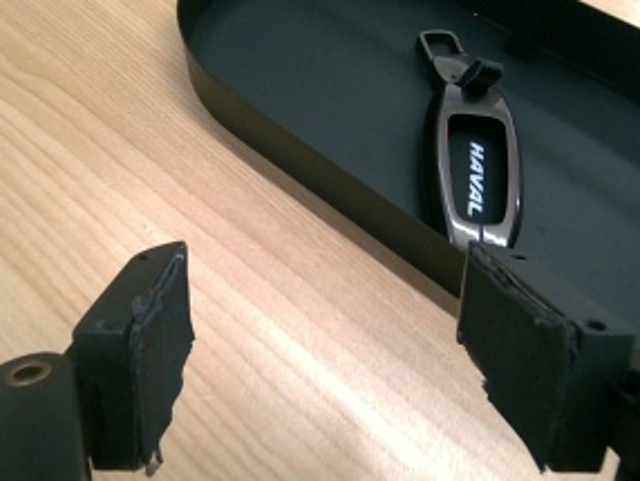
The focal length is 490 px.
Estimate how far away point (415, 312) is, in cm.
19.1
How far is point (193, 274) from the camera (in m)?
0.197
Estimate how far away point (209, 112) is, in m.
0.237
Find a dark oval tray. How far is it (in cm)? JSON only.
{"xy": [632, 115], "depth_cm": 23.8}
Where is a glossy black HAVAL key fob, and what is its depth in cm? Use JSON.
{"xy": [473, 159], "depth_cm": 20.7}
